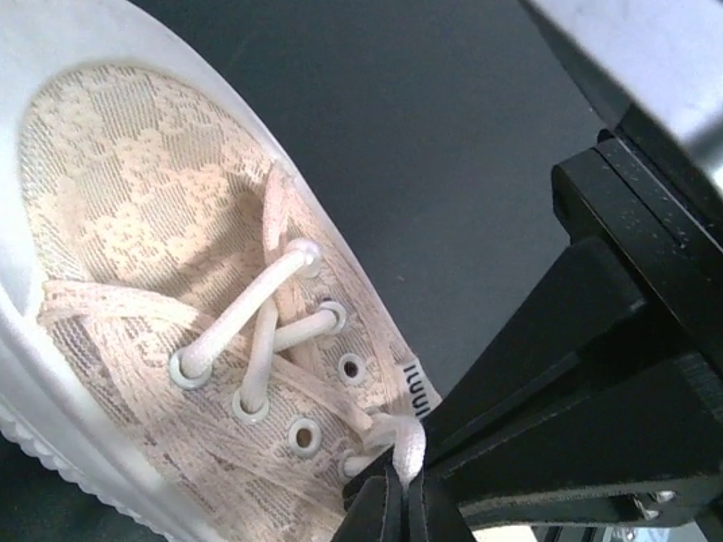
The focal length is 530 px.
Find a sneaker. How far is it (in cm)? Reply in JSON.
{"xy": [153, 251], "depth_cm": 12.5}
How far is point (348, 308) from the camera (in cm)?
14.5
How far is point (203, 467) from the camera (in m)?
0.106
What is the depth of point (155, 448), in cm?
10.3
